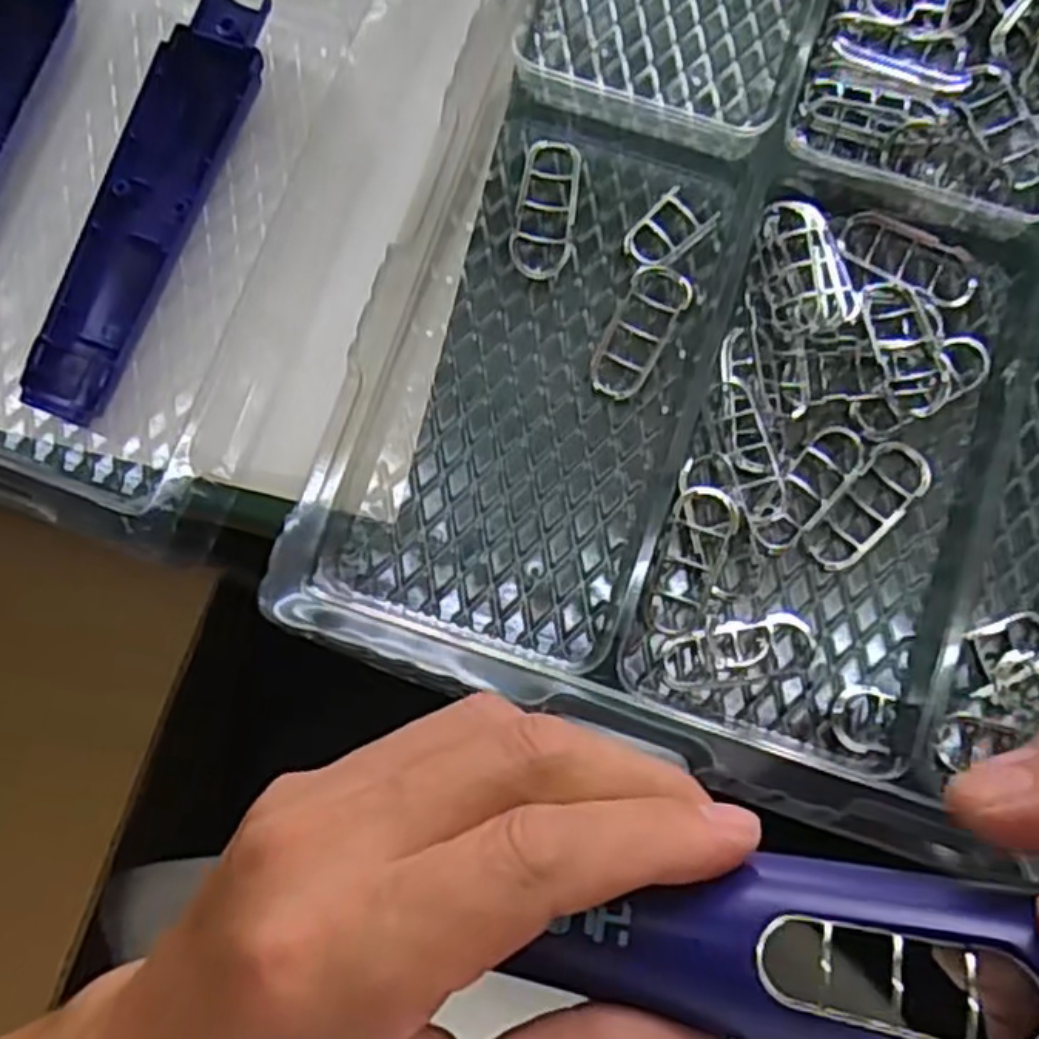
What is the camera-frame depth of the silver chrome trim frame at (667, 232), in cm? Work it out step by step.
Edges: (623, 252), (719, 212)
True size across the line of sight ≈ 3.9 cm
Apparent size = √((719 − 623)² + (252 − 212)²) = 104 px
Focal length ≈ 910 px
Depth = focal length × true size / apparent size = 910 × 3.9 / 104 = 34.1 cm
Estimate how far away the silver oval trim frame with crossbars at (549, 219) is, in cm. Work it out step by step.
Edges: (551, 140), (537, 282)
True size across the line of sight ≈ 5.3 cm
Apparent size = √((551 − 537)² + (282 − 140)²) = 143 px
Depth = focal length × true size / apparent size = 910 × 5.3 / 143 = 33.7 cm
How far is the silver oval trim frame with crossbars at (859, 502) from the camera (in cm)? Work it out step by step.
Edges: (919, 452), (816, 564)
True size across the line of sight ≈ 5.4 cm
Apparent size = √((919 − 816)² + (564 − 452)²) = 152 px
Depth = focal length × true size / apparent size = 910 × 5.4 / 152 = 32.3 cm
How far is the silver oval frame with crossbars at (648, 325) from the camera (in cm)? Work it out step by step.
Edges: (673, 268), (603, 396)
True size across the line of sight ≈ 5.3 cm
Apparent size = √((673 − 603)² + (396 − 268)²) = 146 px
Depth = focal length × true size / apparent size = 910 × 5.3 / 146 = 33.0 cm
